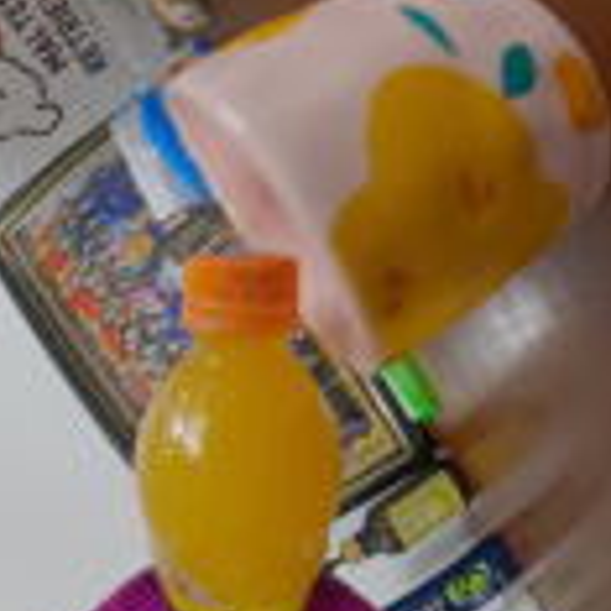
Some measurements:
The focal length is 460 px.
[request] What's the distance from my viewpoint to the framed picture card near (112,279)? Reply in plain English.
[reply] Along the camera's viewing axis, the framed picture card near (112,279) is 55.3 cm out.
[request] How far is the pale pink cup near (409,164) from me, looking through this camera? Reply in plain English.
[reply] The z-distance from the camera to the pale pink cup near (409,164) is 7.7 cm.
[request] Which is further into the scene, the spot at (556,195) or the spot at (524,425)? Reply in plain English.
[reply] Of the two, the spot at (556,195) and the spot at (524,425), the farther is the spot at (524,425).
[request] As seen in the photo, which lies farther from the camera: the spot at (394,409) or the spot at (409,221)? Reply in plain English.
[reply] In terms of distance to the camera, between the spot at (394,409) and the spot at (409,221) the larger belongs to the spot at (394,409).
[request] What's the camera depth reading for the spot at (54,138)? Reply in plain English.
[reply] The range from the camera to the spot at (54,138) is 41.8 cm.
